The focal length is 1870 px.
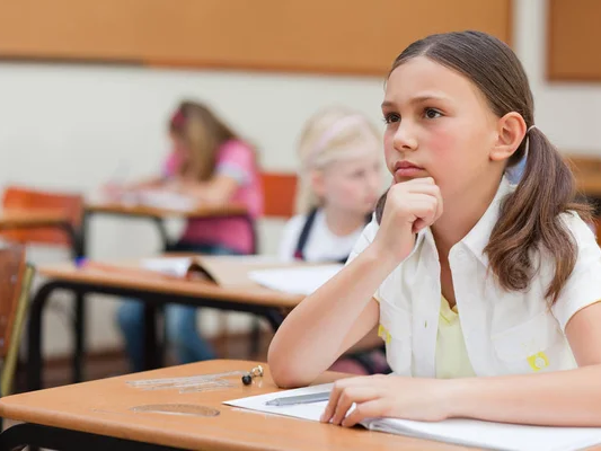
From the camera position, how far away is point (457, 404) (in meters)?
2.16

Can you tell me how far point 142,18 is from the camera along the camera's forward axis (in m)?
8.69

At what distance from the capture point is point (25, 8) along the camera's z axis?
26.4 feet

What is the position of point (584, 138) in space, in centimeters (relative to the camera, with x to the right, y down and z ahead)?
(183, -56, 1202)

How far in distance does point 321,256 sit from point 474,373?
102 inches

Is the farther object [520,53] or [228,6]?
[520,53]

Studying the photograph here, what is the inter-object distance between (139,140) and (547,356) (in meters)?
6.37

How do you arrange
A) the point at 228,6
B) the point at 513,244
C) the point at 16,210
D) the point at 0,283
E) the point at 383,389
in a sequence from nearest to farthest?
the point at 383,389
the point at 513,244
the point at 0,283
the point at 16,210
the point at 228,6

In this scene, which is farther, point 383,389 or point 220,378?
point 220,378

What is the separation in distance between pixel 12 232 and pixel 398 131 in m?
5.59

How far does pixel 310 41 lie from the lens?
32.4 feet

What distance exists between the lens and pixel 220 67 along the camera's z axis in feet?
30.2

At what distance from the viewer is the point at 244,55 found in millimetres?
9350

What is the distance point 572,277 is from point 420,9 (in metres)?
8.37

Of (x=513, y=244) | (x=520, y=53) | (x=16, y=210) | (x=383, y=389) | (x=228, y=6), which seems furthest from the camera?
(x=520, y=53)

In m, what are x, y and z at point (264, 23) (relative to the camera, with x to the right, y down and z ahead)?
(-0.18, -1.03, 9.50)

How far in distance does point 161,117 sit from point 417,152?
653 cm

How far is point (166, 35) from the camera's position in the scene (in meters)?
8.84

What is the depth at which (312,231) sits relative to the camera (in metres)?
5.39

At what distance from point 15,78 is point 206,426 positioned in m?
6.16

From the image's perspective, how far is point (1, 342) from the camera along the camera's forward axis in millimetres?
4155

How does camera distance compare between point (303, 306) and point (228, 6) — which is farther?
point (228, 6)

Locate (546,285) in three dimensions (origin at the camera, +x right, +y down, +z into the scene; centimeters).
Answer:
(33, 8, 253)
